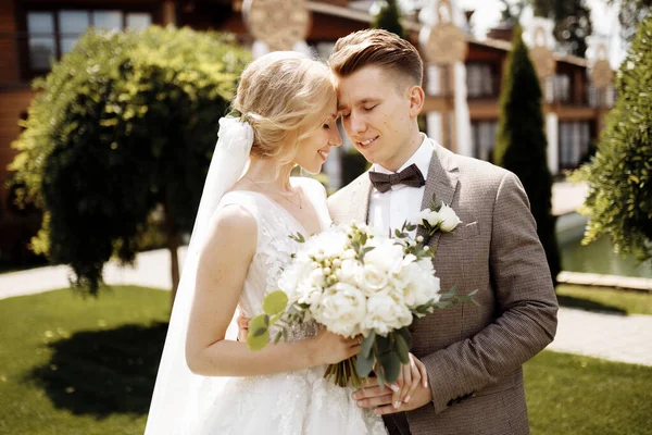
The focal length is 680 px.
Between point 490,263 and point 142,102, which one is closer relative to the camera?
point 490,263

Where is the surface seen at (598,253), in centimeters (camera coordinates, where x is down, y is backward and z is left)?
(81, -1527, -607)

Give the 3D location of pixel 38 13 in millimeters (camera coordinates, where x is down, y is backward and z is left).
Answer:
(-5812, -19531, 8199)

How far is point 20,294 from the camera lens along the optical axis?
1140 cm

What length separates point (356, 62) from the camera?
2.79 metres

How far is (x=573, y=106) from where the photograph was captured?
3878cm

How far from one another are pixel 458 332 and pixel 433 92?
27524 mm

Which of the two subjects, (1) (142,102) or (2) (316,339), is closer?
(2) (316,339)

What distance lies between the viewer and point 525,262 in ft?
8.40

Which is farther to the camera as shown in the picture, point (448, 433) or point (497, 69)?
point (497, 69)

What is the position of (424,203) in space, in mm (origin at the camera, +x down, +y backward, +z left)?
(-54, -2729, -392)

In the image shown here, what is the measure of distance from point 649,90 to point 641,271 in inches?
378

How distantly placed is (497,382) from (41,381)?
5787mm

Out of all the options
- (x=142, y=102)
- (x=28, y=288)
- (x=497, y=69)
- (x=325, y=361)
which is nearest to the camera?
(x=325, y=361)

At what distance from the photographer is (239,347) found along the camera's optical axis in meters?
2.54

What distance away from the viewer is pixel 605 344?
754 cm

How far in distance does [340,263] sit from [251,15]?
27.5 ft

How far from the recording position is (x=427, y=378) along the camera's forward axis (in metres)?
2.51

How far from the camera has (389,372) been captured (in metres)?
2.13

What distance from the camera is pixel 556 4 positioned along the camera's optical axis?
46.9 meters

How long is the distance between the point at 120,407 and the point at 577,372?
4345 mm

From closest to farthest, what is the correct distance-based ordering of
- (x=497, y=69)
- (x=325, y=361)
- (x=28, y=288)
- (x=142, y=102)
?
(x=325, y=361), (x=142, y=102), (x=28, y=288), (x=497, y=69)

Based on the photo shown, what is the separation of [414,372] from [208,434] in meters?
0.87
